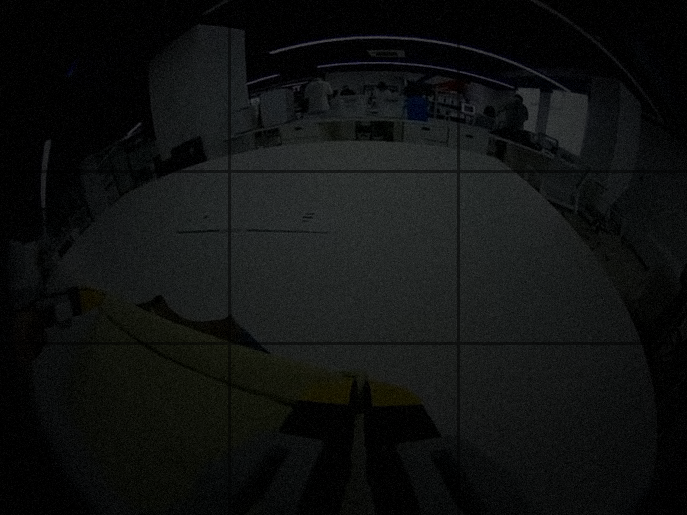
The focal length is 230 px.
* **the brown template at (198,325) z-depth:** 16 centimetres
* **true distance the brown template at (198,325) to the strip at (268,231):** 15 centimetres
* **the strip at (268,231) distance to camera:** 27 centimetres
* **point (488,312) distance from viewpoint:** 17 centimetres
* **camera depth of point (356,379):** 11 centimetres
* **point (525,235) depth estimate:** 26 centimetres
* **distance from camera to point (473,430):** 10 centimetres
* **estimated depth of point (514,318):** 16 centimetres
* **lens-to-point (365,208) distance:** 30 centimetres
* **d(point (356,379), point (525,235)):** 30 centimetres
